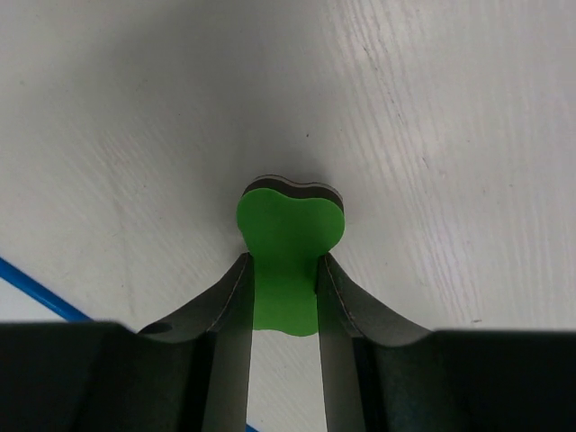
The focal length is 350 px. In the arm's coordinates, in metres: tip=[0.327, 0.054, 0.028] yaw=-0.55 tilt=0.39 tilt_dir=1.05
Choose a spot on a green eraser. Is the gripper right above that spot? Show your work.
Green eraser: at (291, 222)
Spot straight below the gripper: (285, 262)
Offset right in the picture ≈ 0.003 m
Offset up in the picture ≈ 0.020 m
Picture right, in the arm's axes = (cos(yaw), sin(yaw)) = (cos(-0.55), sin(-0.55)) = (0.853, -0.523)
Picture up, in the arm's axes = (-sin(yaw), cos(yaw)) = (0.523, 0.853)
Move = offset right × picture right + offset up × picture up = 0.003 × (0.853, -0.523) + 0.020 × (0.523, 0.853) = (0.013, 0.015) m
Target = tip + move = (0.327, 0.054) + (0.013, 0.015) = (0.340, 0.069) m
Distance to move = √(0.013² + 0.015²) = 0.01985 m
Lined up (within 0.02 m)? 0.01985 < 0.02, so yes
